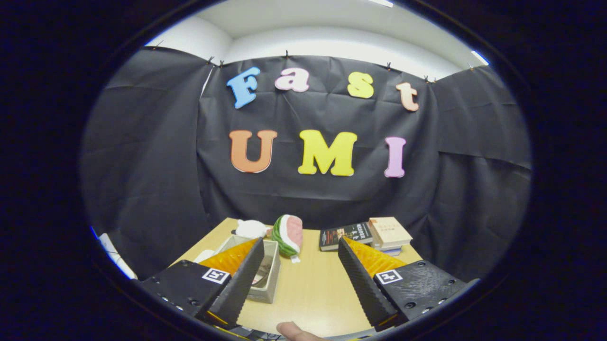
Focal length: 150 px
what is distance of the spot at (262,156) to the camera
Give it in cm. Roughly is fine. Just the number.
94
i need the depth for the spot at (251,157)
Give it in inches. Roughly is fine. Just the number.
37
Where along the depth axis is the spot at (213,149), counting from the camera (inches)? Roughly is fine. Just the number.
36
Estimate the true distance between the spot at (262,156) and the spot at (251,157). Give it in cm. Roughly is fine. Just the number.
8
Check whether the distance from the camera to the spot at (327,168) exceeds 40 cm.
yes
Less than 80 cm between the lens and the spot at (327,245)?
yes
